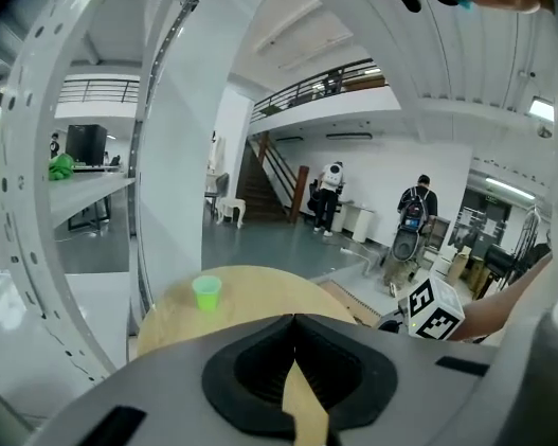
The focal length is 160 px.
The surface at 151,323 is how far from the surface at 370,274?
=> About 9.7 feet.
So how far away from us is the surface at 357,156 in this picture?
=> About 11.9 feet.
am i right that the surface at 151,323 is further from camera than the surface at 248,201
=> No.
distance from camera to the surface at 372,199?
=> About 11.2 feet.
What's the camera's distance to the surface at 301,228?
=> About 11.1 feet.
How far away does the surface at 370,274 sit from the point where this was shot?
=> About 8.0 feet.
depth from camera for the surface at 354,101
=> About 8.3 feet.
